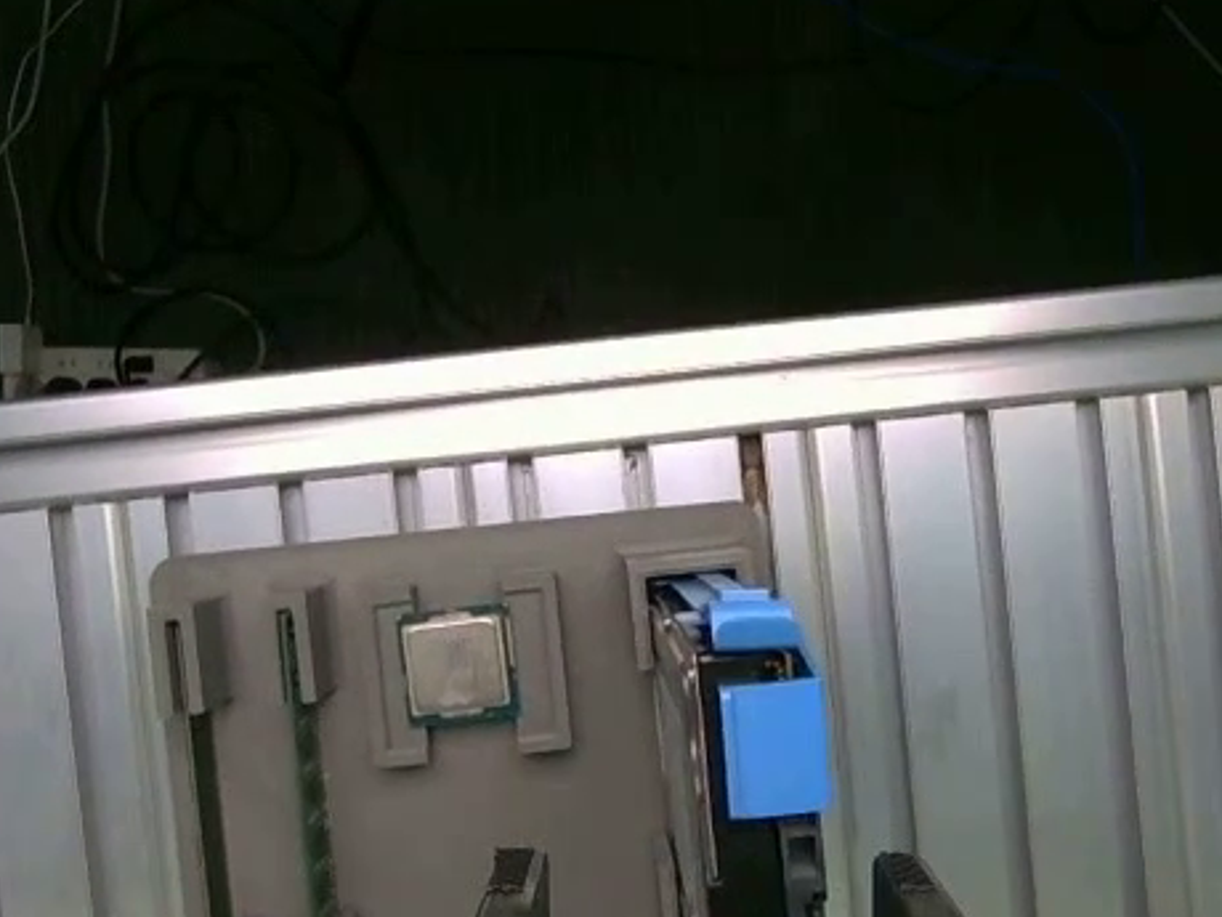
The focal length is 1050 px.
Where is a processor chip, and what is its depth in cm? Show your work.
Location: (455, 647)
Edge pixels: (452, 613), (463, 722)
Span in pixels = √((463 − 452)² + (722 − 613)²) = 110 px
True span ≈ 3.6 cm
Depth = focal length × true span ÷ span in pixels = 1050 × 3.6 ÷ 110 = 34.4 cm
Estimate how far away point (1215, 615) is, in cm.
37.0
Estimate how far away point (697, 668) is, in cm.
21.0
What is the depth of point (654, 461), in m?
0.36
